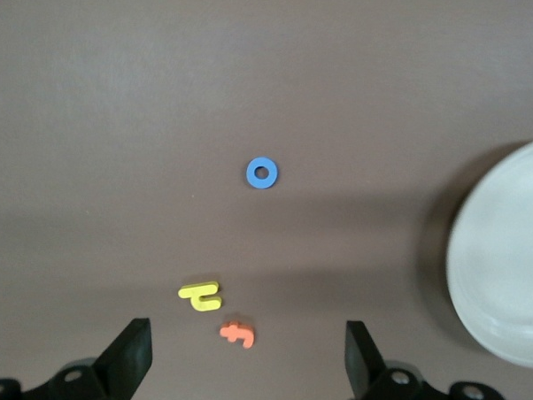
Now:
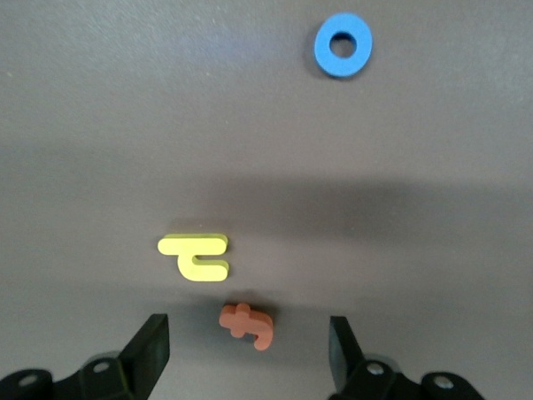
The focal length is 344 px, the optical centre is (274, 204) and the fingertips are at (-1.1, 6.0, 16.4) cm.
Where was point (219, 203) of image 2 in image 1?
[210, 264]
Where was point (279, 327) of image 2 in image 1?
[258, 332]
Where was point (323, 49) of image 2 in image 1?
[251, 175]
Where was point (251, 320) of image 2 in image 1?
[240, 330]
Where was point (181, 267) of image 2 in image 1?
[193, 304]
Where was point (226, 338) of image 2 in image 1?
[224, 342]
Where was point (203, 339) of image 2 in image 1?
[209, 344]
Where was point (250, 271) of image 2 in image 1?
[234, 301]
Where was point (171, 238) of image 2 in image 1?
[185, 288]
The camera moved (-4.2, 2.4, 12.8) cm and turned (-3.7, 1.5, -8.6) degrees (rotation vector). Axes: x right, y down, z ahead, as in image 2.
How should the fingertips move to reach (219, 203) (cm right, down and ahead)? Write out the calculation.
Match in image 1: (210, 264)
Lens distortion: small
Corrected for the turn = (210, 264) rotated by (3.7, -1.5, 8.6) degrees = (195, 231)
Disparity in y = 231 − 203 = 28 px
Pixels from centre = 231 − 204 = 27 px
Depth = (focal length × move down − pixels from centre × move ahead) / disparity = (344 × 2.4 − 27 × 12.8) / 28 = (825.6 − 345.6) / 28 = 480 / 28 = 17.1 cm
Right of the camera = (x − centre x) × depth / focal length = (219 − 274) × 17.1 / 344 = -2.7 cm
Down from the camera = (y − centre y) × depth / focal length = (203 − 204) × 17.1 / 344 = 0.0 cm
Offset = (right, down, depth) − fingertips = (-2.7, 0.0, 17.1) − (-1.1, 6.0, 16.4) = (-1.6, -6.0, 0.7) cm
Is that point where the fingertips would close? no
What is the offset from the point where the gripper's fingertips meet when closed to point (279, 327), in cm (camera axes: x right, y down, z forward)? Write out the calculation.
Match in image 1: (258, 332)
Lens distortion: small
Corrected for the turn = (258, 332) rotated by (3.7, -1.5, 8.6) degrees = (232, 303)
Disparity in x = 232 − 279 = -47 px
Pixels from centre = 232 − 274 = -42 px
Depth = (focal length × move right − pixels from centre × move ahead) / disparity = (344 × (-4.2) − (-42) × 12.8) / (-47) = (-1444.8 − (-537.6)) / (-47) = -907.2 / (-47) = 19.3 cm
Right of the camera = (x − centre x) × depth / focal length = (279 − 274) × 19.3 / 344 = 0.3 cm
Down from the camera = (y − centre y) × depth / focal length = (327 − 204) × 19.3 / 344 = 6.9 cm
Offset = (right, down, depth) − fingertips = (0.3, 6.9, 19.3) − (-1.1, 6.0, 16.4) = (1.4, 0.9, 2.9) cm
Is that point where the fingertips would close? no
